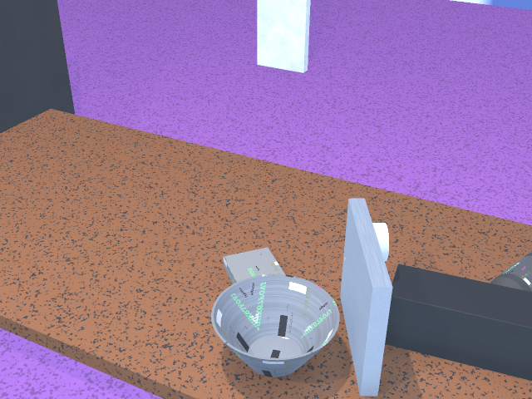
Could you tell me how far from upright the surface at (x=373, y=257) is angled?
90°
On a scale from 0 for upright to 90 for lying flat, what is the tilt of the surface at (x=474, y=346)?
0°
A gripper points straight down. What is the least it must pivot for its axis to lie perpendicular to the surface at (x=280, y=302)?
59°
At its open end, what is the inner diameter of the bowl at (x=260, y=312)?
15.1 centimeters
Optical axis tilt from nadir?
59°
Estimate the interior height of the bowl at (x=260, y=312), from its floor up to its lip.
6.9 centimeters
